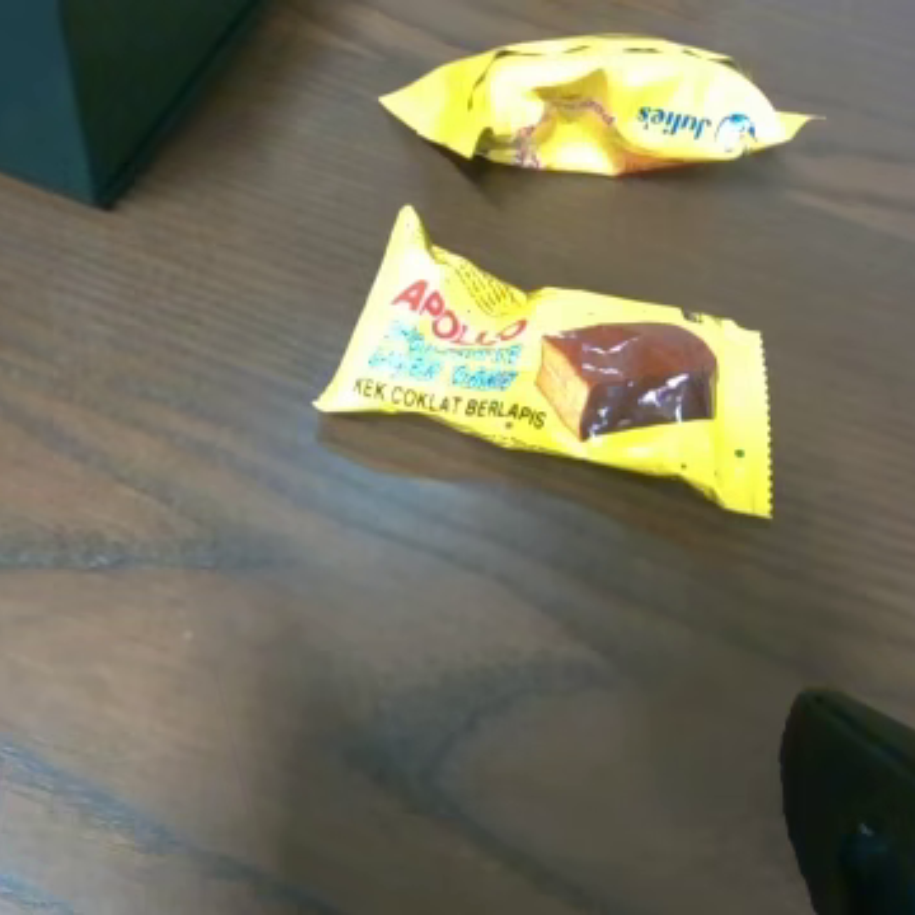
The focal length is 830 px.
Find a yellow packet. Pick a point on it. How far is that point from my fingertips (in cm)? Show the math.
Where the fingertips would meet: pixel (369, 757), depth ≈ 9.5 cm
Yellow packet: pixel (618, 382), depth ≈ 19.5 cm
Ahead = object depth − fingertip depth = 19.5 − 9.5 = 10.0 cm
Right of the fingertips ≈ 5.9 cm
Down from the fingertips ≈ -5.2 cm
Total distance = √(ahead² + right² + down²) = √(10.0² + 5.9² + (-5.2)²) = 12.7 cm
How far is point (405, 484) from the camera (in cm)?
20.2
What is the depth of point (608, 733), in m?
0.18
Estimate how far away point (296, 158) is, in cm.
24.9
